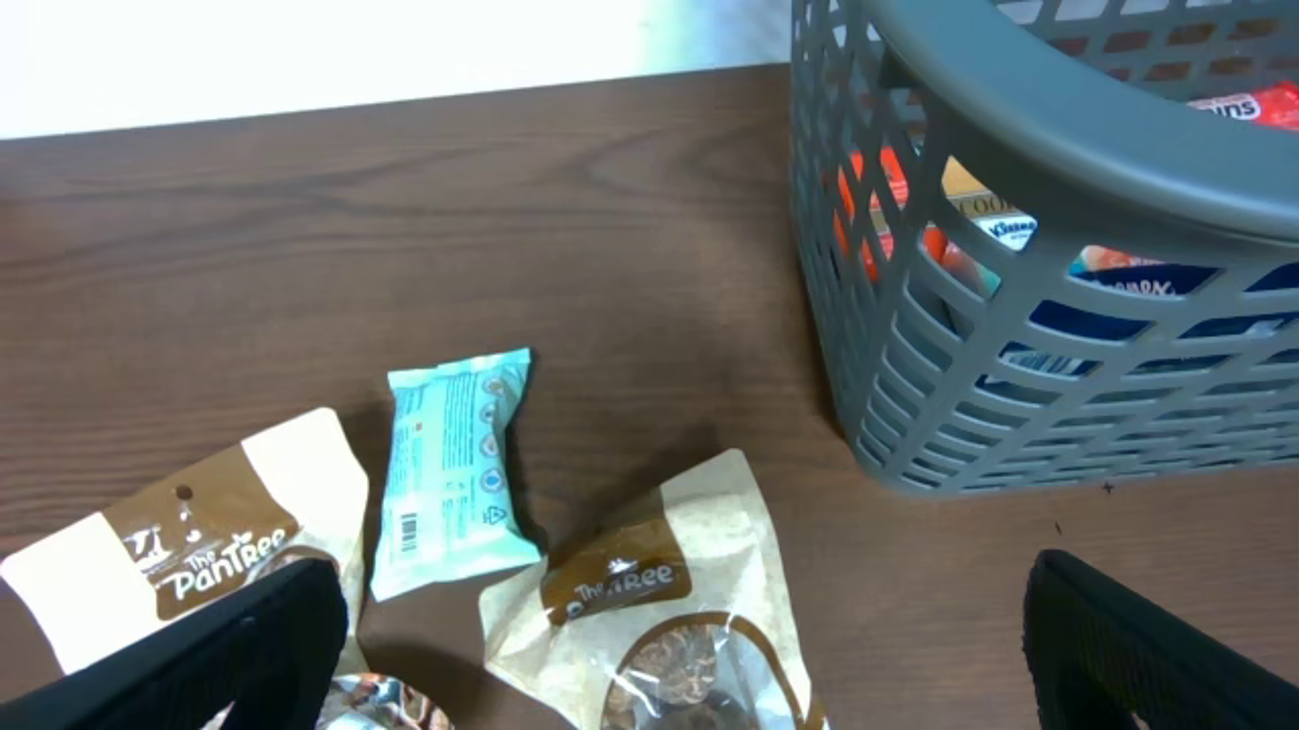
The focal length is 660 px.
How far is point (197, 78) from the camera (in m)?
0.51
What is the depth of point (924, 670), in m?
0.31
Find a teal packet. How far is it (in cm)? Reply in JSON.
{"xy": [453, 538], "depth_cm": 32.6}
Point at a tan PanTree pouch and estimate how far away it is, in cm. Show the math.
Pixel: (638, 629)
Edge pixels: (490, 668), (787, 586)
Apparent span = √((787 − 490)² + (668 − 586)²) = 308 px
Actual span ≈ 14.2 cm
Depth = focal length × actual span / apparent span = 660 × 14.2 / 308 = 30.4 cm
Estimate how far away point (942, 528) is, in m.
0.34
